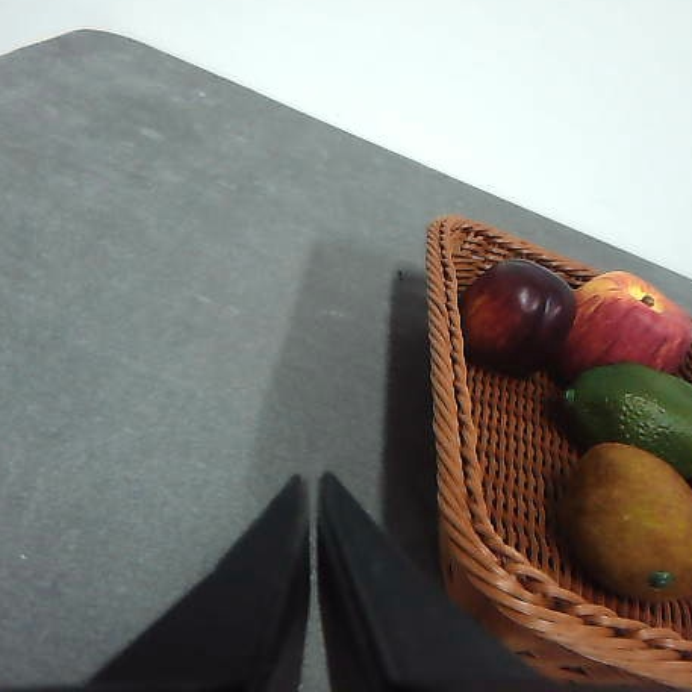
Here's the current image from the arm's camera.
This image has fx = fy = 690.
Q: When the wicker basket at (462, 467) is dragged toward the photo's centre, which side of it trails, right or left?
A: right
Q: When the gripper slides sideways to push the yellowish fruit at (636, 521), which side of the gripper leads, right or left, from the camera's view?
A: right
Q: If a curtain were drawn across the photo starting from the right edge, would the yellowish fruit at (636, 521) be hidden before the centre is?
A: yes
